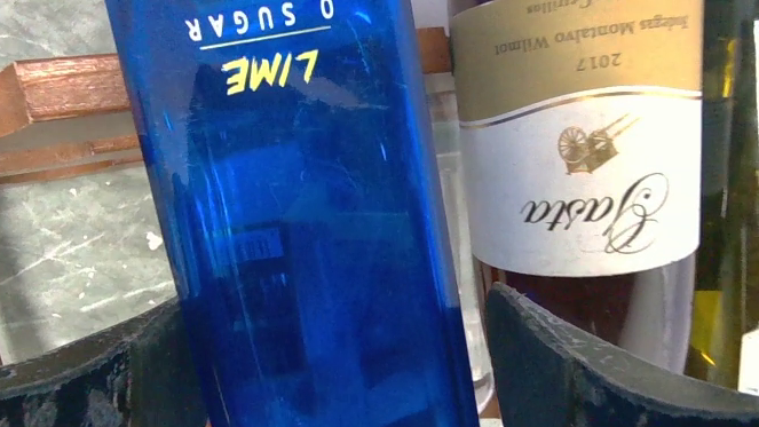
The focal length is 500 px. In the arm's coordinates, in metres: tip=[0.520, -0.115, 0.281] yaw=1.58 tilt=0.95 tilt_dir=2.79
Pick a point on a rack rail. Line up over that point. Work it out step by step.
Rack rail: pixel (9, 96)
Spot straight below the gripper: (357, 290)
Error right in the picture ~ -0.090 m
Error up in the picture ~ 0.051 m
Picture right, in the arm's axes = (cos(yaw), sin(yaw)) = (cos(1.58), sin(1.58)) = (-0.009, 1.000)
Picture up, in the arm's axes = (-sin(yaw), cos(yaw)) = (-1.000, -0.009)
Move = error right * picture right + error up * picture up = -0.090 * (-0.009, 1.000) + 0.051 * (-1.000, -0.009) = (-0.050, -0.090) m
Target = tip + move = (0.520, -0.115) + (-0.050, -0.090) = (0.470, -0.205) m
Length of the move = sqrt((-0.050)**2 + (-0.090)**2) = 0.103 m
Lined up to begin with (within 0.02 m)? 0.103 >= 0.02, so no
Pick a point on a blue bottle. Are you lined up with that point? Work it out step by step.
Blue bottle: pixel (295, 242)
Spot straight below the gripper: (357, 290)
Error right in the picture ~ -0.032 m
Error up in the picture ~ 0.016 m
Picture right, in the arm's axes = (cos(yaw), sin(yaw)) = (cos(1.58), sin(1.58)) = (-0.009, 1.000)
Picture up, in the arm's axes = (-sin(yaw), cos(yaw)) = (-1.000, -0.009)
Move = error right * picture right + error up * picture up = -0.032 * (-0.009, 1.000) + 0.016 * (-1.000, -0.009) = (-0.016, -0.032) m
Target = tip + move = (0.520, -0.115) + (-0.016, -0.032) = (0.504, -0.147) m
Length of the move = sqrt((-0.016)**2 + (-0.032)**2) = 0.036 m
Lined up (within 0.02 m)? 0.036 >= 0.02, so no
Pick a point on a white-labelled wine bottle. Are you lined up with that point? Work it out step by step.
White-labelled wine bottle: pixel (580, 139)
Spot straight below the gripper: (357, 290)
Error right in the picture ~ 0.047 m
Error up in the picture ~ 0.044 m
Picture right, in the arm's axes = (cos(yaw), sin(yaw)) = (cos(1.58), sin(1.58)) = (-0.009, 1.000)
Picture up, in the arm's axes = (-sin(yaw), cos(yaw)) = (-1.000, -0.009)
Move = error right * picture right + error up * picture up = 0.047 * (-0.009, 1.000) + 0.044 * (-1.000, -0.009) = (-0.044, 0.047) m
Target = tip + move = (0.520, -0.115) + (-0.044, 0.047) = (0.476, -0.068) m
Length of the move = sqrt((-0.044)**2 + 0.047**2) = 0.064 m
Lined up (within 0.02 m)? 0.064 >= 0.02, so no
